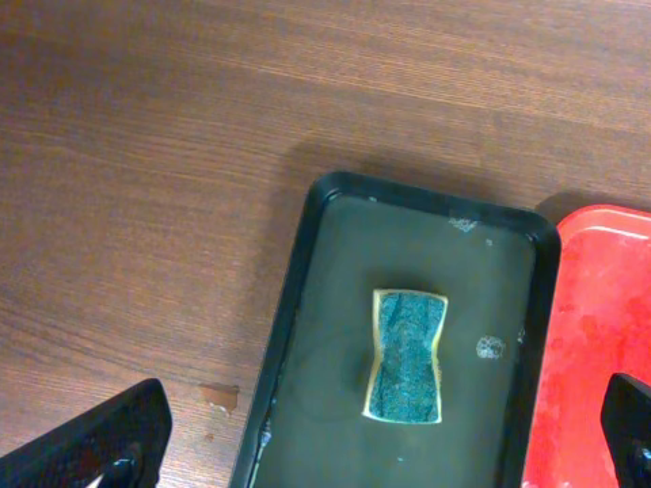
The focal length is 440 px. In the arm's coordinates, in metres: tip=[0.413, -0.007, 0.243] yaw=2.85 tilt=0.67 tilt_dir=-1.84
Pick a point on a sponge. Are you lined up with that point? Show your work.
Sponge: at (404, 400)
Spot straight below the gripper: (392, 357)
Offset right in the picture ≈ 0.010 m
Offset up in the picture ≈ -0.028 m
Picture right, in the arm's axes = (cos(yaw), sin(yaw)) = (cos(2.85), sin(2.85)) = (-0.958, 0.287)
Picture up, in the arm's axes = (-sin(yaw), cos(yaw)) = (-0.287, -0.958)
Move = offset right × picture right + offset up × picture up = 0.010 × (-0.958, 0.287) + (-0.028) × (-0.287, -0.958) = (-0.002, 0.030) m
Goal = tip + move = (0.413, -0.007) + (-0.002, 0.030) = (0.411, 0.023) m
Distance to move = √((-0.002)² + 0.030²) = 0.030 m
Lined up (within 0.02 m)? 0.030 ≥ 0.02, so no
